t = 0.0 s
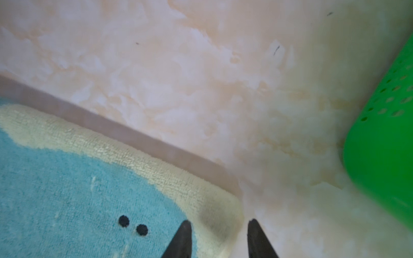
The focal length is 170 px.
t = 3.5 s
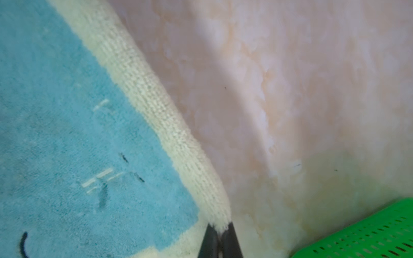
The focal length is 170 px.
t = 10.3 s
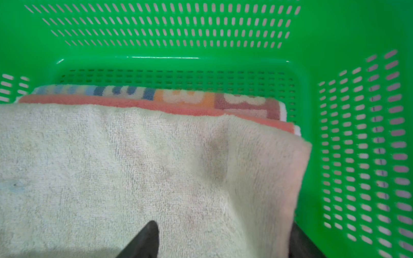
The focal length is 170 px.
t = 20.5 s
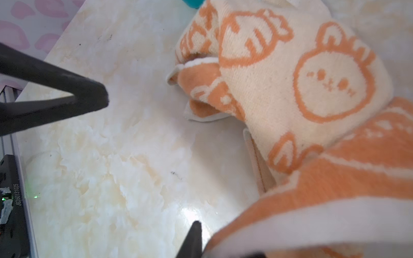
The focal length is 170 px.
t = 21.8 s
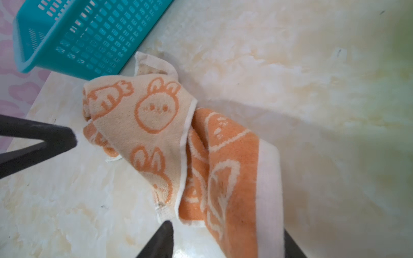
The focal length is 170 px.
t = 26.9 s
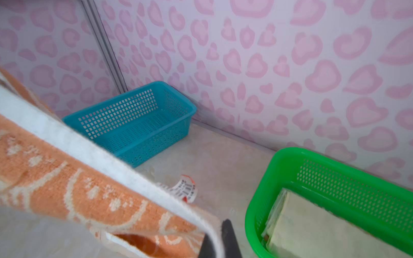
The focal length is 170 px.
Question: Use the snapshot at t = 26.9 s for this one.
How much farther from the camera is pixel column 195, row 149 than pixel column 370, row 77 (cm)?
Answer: 24.0 cm

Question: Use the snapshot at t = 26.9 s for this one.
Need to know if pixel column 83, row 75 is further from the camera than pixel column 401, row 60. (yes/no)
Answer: yes

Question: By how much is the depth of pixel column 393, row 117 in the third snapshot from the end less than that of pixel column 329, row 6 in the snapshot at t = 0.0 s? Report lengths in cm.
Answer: 4.0 cm

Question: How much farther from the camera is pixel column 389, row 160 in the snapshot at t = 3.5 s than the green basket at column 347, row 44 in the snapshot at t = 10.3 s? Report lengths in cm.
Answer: 4.6 cm

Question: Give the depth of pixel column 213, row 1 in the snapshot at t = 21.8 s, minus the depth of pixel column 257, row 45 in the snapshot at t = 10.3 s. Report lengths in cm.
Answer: 8.5 cm

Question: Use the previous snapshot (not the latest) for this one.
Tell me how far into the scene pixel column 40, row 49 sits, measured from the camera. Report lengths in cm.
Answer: 22.5 cm

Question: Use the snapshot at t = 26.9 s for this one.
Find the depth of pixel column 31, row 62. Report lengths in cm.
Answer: 59.8 cm

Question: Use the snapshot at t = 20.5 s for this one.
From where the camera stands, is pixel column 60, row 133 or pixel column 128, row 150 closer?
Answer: pixel column 128, row 150

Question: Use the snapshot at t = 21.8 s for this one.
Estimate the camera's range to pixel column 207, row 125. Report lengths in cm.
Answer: 15.7 cm

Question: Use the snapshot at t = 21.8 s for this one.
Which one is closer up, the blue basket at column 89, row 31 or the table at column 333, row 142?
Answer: the table

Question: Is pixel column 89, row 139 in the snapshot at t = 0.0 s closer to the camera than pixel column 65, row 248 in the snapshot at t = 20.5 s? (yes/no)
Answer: yes

